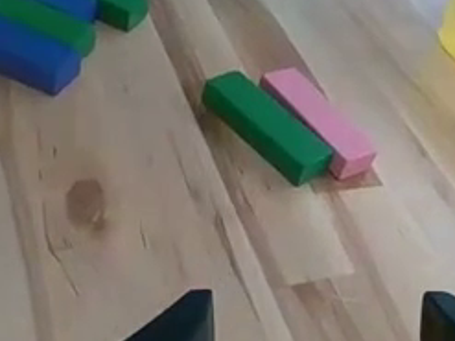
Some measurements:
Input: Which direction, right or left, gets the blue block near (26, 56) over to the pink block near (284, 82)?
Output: right
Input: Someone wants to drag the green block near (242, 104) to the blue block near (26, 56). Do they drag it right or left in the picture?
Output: left
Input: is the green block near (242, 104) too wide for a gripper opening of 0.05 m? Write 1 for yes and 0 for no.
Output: 0
